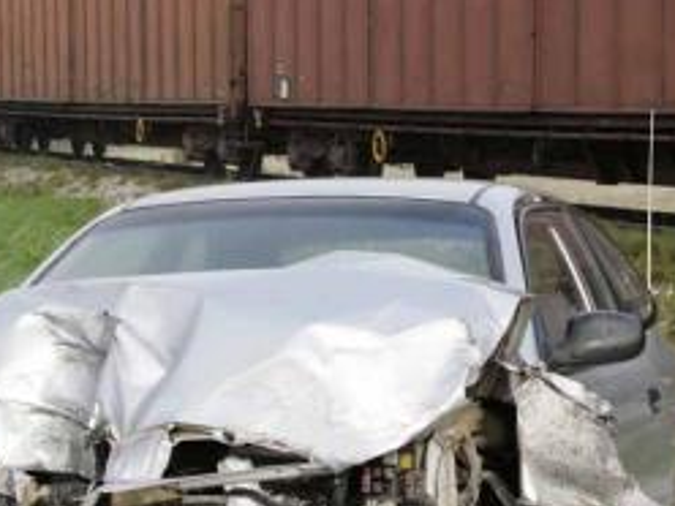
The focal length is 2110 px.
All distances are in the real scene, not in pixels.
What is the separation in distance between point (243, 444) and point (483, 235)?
178cm

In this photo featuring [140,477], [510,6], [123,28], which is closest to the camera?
[140,477]

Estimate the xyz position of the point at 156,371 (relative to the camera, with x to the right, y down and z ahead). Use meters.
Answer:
(-0.45, 0.29, 5.24)

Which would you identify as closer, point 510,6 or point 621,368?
point 621,368

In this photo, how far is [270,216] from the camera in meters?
6.65

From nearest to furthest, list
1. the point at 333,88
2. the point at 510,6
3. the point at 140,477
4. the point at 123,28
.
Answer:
the point at 140,477 < the point at 510,6 < the point at 333,88 < the point at 123,28

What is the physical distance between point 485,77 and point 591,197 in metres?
8.79

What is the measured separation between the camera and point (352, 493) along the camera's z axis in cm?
494

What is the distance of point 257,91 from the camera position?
82.7 ft

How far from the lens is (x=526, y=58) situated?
62.4 feet

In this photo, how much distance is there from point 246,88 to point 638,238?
9274 mm

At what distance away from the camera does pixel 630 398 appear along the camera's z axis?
22.0 feet

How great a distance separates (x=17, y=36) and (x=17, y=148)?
3.64 m

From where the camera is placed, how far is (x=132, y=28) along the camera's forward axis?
29864mm

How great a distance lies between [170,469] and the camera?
4920 millimetres

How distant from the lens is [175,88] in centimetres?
2799

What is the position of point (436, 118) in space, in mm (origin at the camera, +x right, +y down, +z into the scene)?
(992, -1342, 21124)

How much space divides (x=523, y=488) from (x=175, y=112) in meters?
23.4

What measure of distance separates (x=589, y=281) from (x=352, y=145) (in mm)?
16386

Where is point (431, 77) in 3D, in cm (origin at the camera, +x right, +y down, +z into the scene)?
(93, -173, 2089)

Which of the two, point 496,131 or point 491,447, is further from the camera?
point 496,131

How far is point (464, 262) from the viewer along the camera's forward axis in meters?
6.35

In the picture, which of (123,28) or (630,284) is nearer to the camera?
(630,284)
